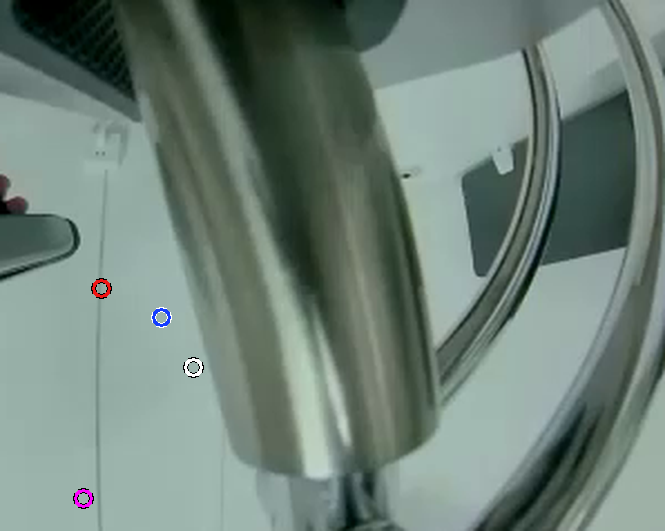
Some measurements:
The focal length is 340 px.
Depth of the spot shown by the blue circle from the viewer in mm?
679 mm
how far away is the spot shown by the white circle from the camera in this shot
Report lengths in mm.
703 mm
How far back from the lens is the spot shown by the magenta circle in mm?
512 mm
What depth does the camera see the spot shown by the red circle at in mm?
611 mm
